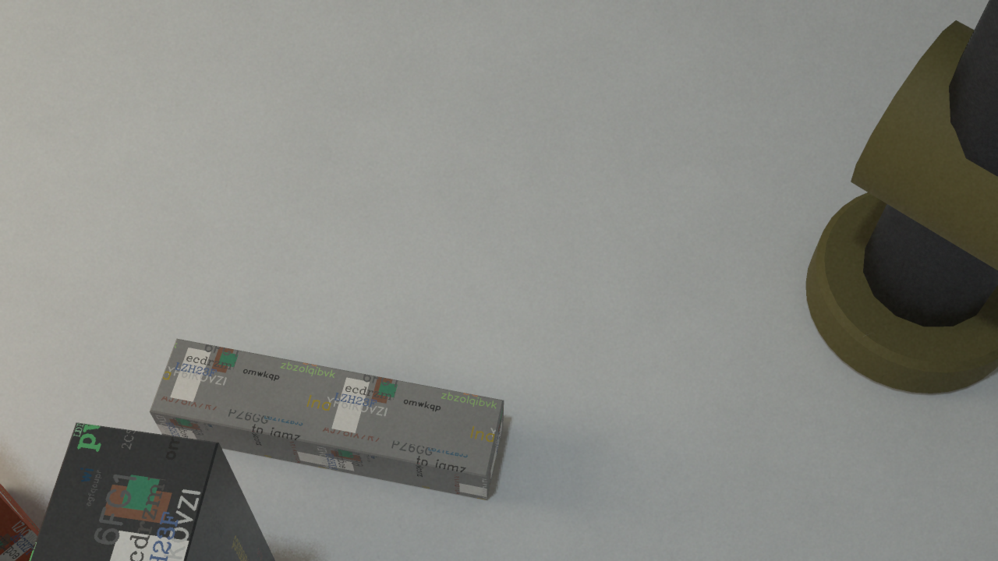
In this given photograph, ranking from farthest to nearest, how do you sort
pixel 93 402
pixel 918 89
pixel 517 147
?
1. pixel 517 147
2. pixel 93 402
3. pixel 918 89

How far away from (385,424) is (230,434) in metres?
0.085

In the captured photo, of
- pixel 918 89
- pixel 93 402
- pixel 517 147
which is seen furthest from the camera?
pixel 517 147

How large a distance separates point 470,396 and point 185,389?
0.503 ft

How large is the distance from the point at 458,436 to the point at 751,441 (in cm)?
16.7

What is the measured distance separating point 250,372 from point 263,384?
1.1 cm

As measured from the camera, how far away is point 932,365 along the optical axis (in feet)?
2.275

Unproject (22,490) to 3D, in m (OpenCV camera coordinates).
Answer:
(-0.259, 0.114, 0.689)

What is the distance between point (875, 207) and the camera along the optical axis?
743 millimetres

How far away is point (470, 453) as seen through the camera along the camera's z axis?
663mm

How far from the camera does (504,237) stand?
0.772 m

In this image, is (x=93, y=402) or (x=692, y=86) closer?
(x=93, y=402)

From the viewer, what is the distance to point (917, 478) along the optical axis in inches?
27.41

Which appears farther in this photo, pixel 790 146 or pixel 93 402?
pixel 790 146

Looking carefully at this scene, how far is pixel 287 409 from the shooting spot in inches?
26.58

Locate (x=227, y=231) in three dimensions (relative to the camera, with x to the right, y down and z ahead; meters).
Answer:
(-0.166, -0.030, 0.773)

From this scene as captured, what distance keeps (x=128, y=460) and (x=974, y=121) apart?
0.392 metres

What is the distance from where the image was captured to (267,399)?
678 mm

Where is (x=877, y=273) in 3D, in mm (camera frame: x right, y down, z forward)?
(210, -4, 702)

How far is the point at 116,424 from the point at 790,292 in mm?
397

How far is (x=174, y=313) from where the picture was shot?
2.441 ft

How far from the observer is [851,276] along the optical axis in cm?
72.0

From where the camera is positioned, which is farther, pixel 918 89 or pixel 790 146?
pixel 790 146
